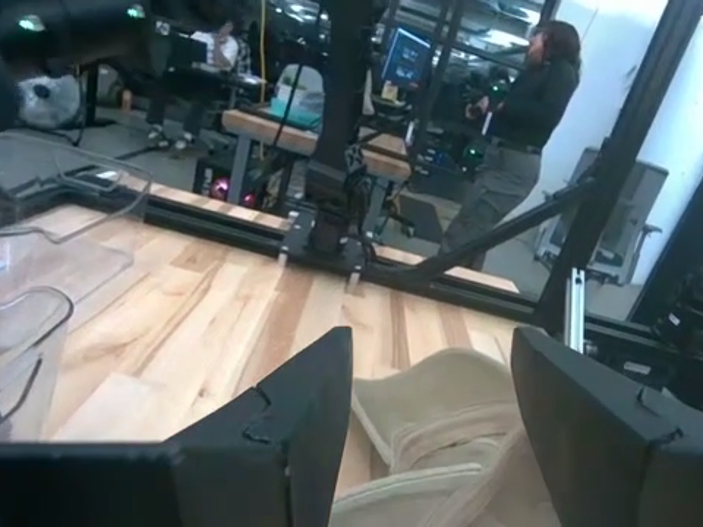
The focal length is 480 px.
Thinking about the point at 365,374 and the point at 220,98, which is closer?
the point at 365,374

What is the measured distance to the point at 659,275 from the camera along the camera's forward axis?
2.56 meters

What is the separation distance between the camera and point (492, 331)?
0.66 metres

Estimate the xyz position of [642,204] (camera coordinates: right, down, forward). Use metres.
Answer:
(1.595, -0.327, 2.464)

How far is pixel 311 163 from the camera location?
25.49 inches

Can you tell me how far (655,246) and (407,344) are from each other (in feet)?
8.79

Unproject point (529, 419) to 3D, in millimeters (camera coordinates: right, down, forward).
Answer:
(36, 32, 93)

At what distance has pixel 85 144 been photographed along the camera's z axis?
145.64 inches

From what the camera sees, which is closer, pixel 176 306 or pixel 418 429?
pixel 418 429

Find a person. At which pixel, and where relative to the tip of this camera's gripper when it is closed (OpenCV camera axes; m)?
[520, 119], offset (0.742, -0.669, 1.967)

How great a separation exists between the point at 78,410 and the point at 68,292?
0.17 meters

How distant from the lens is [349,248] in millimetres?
720

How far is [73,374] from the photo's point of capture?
15.32 inches

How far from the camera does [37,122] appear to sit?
12.169 feet

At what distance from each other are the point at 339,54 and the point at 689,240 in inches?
102.65

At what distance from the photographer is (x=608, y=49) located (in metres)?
3.29

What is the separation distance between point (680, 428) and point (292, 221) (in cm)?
79.4

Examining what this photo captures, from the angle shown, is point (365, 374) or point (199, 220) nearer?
point (365, 374)
